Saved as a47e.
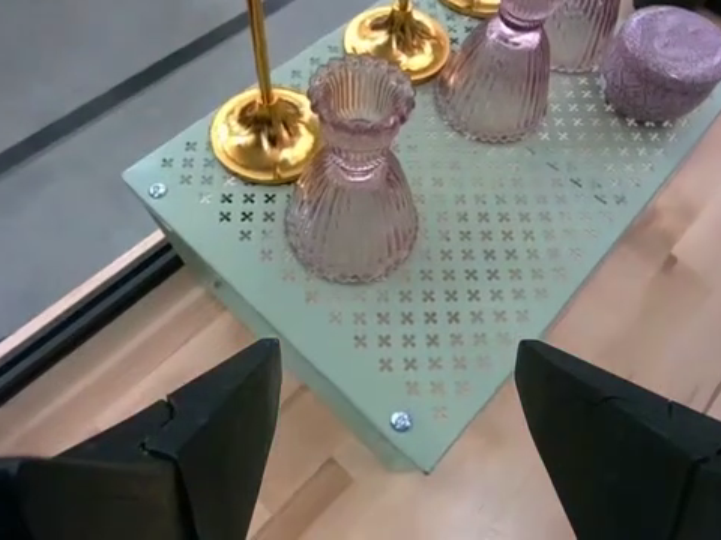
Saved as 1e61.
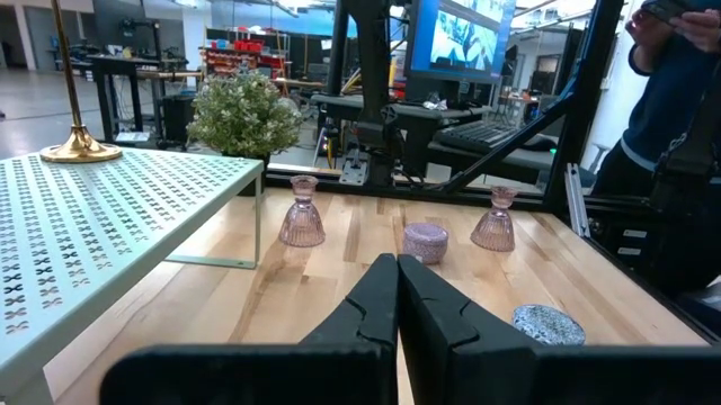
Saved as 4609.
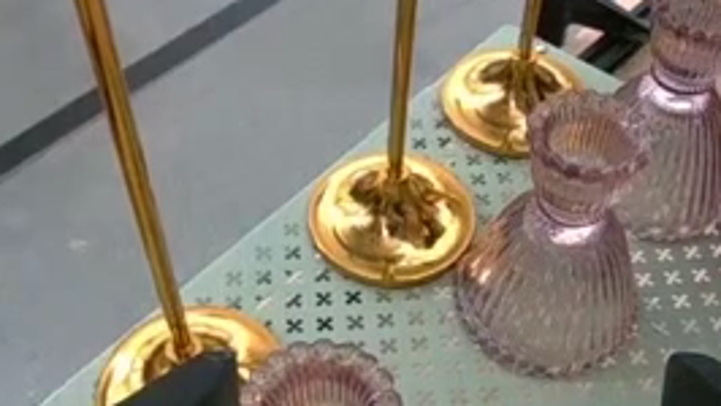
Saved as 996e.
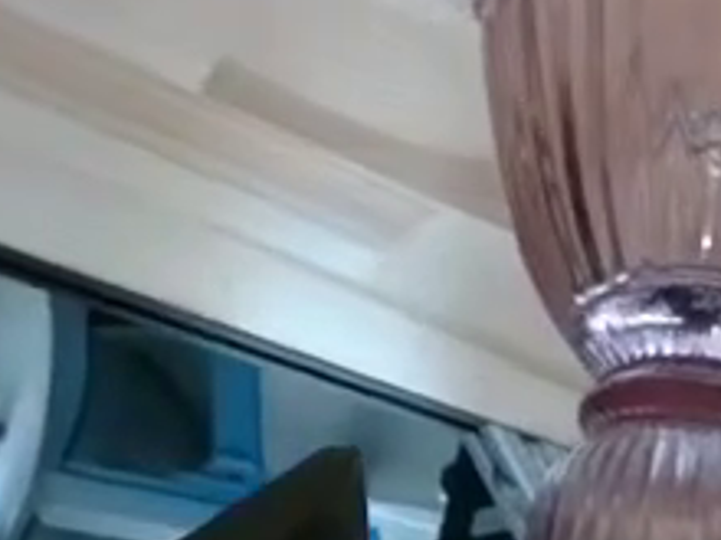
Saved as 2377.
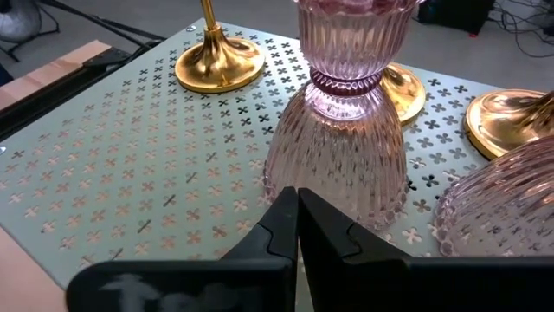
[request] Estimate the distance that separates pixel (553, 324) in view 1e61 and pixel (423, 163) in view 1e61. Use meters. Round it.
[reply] 0.72 m
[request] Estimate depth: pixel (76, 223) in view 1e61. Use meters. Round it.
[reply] 0.23 m
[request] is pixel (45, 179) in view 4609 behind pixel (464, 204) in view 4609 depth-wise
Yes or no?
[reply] yes
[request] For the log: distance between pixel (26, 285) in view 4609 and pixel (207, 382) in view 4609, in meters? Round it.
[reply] 1.52 m
